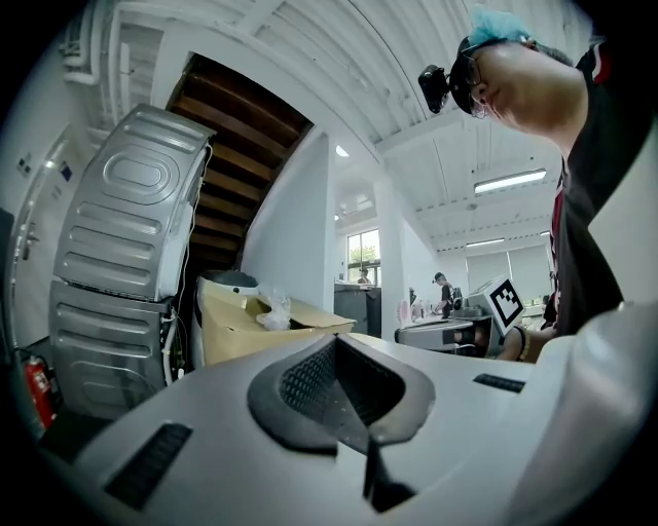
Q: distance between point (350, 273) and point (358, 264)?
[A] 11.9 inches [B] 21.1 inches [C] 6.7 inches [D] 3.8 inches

A

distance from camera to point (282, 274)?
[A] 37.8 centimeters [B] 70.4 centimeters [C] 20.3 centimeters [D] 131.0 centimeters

D

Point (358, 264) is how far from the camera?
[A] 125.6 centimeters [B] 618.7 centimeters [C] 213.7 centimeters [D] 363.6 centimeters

D

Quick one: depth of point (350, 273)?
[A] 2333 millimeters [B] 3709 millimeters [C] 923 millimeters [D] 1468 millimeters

B

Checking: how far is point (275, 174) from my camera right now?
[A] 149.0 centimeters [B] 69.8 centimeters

A

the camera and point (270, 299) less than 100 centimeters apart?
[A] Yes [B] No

A

